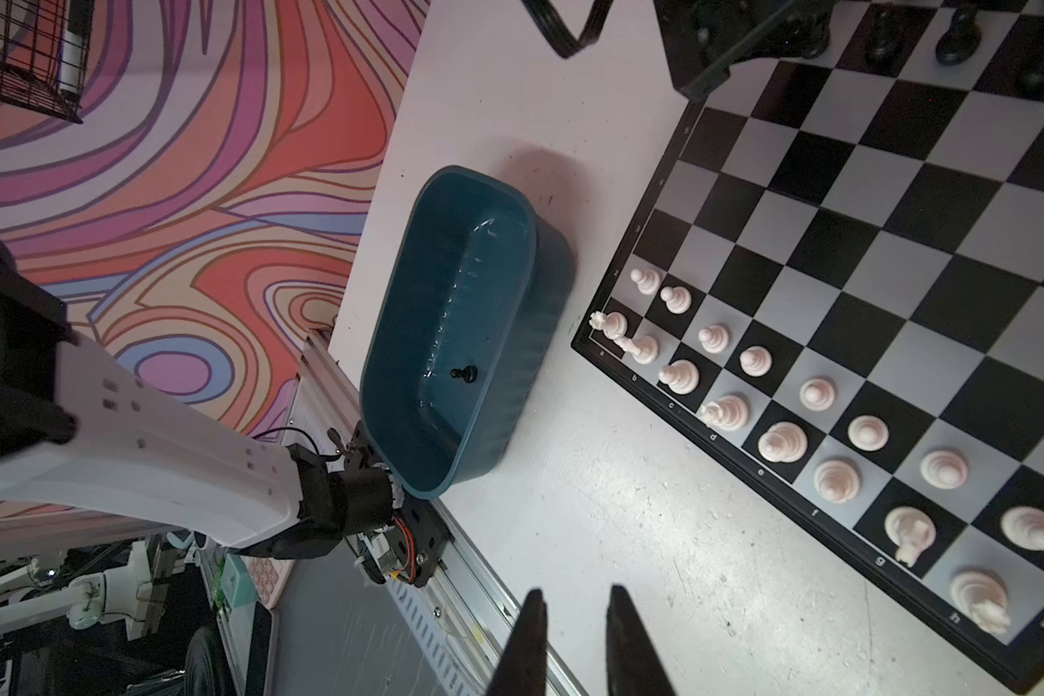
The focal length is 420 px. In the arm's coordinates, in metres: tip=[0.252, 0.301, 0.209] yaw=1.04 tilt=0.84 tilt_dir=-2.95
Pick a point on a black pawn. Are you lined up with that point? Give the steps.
Black pawn: at (960, 40)
Going straight down, the gripper lands at: (761, 497)
Error right in the image ≈ 0.103 m
Error up in the image ≈ 0.203 m
Image right, in the arm's axes = (cos(yaw), sin(yaw)) = (cos(1.04), sin(1.04)) = (0.506, 0.862)
Image up, in the arm's axes = (-sin(yaw), cos(yaw)) = (-0.862, 0.506)
Move = error right · image right + error up · image up = 0.103 · (0.506, 0.862) + 0.203 · (-0.862, 0.506) = (-0.123, 0.192) m
Goal = tip + move = (0.252, 0.301) + (-0.123, 0.192) = (0.129, 0.493) m
Distance to move = √((-0.123)² + 0.192²) = 0.228 m
Lined up (within 0.02 m)? 0.228 ≥ 0.02, so no
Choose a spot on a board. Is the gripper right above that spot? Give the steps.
Board: at (918, 226)
Going straight down, the gripper lands at: (761, 497)
Error right in the image ≈ 0.083 m
Error up in the image ≈ 0.129 m
Image right, in the arm's axes = (cos(yaw), sin(yaw)) = (cos(1.04), sin(1.04)) = (0.506, 0.862)
Image up, in the arm's axes = (-sin(yaw), cos(yaw)) = (-0.862, 0.506)
Move = error right · image right + error up · image up = 0.083 · (0.506, 0.862) + 0.129 · (-0.862, 0.506) = (-0.069, 0.137) m
Goal = tip + move = (0.252, 0.301) + (-0.069, 0.137) = (0.183, 0.438) m
Distance to move = √((-0.069)² + 0.137²) = 0.153 m
Lined up (within 0.02 m)? 0.153 ≥ 0.02, so no
